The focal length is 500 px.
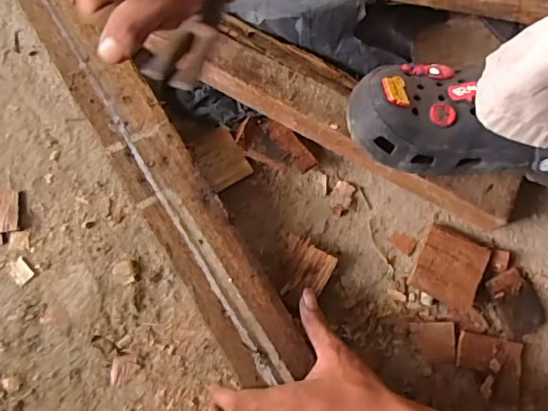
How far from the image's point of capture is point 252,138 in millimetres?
482

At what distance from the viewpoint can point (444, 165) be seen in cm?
42.1

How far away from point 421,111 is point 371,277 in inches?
6.51

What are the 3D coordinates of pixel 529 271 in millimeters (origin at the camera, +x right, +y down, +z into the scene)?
(248, 64, 491)

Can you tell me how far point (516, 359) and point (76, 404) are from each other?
40.8 cm

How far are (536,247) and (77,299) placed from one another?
1.460 feet

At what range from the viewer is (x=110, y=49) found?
0.898 ft

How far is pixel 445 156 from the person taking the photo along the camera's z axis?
1.357ft

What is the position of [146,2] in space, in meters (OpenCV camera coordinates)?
(-0.065, -0.103, 0.253)

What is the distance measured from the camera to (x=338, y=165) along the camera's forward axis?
19.55 inches

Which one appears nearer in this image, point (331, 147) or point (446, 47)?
point (331, 147)

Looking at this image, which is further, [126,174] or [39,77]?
[39,77]

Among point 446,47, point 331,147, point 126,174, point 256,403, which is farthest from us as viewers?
point 446,47

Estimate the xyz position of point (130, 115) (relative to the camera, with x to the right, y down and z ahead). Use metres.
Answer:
(-0.130, -0.081, 0.450)

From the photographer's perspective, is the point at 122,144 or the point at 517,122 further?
the point at 122,144

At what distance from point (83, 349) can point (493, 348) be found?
1.246 ft

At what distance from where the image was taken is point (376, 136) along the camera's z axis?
40.1 centimetres

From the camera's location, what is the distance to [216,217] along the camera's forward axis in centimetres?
44.0

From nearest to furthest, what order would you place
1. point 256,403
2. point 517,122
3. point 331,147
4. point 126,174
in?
1. point 517,122
2. point 256,403
3. point 126,174
4. point 331,147

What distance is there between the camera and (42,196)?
48.4cm

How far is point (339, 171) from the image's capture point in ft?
1.626

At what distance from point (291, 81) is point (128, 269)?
23.2 cm

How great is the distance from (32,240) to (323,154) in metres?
0.294
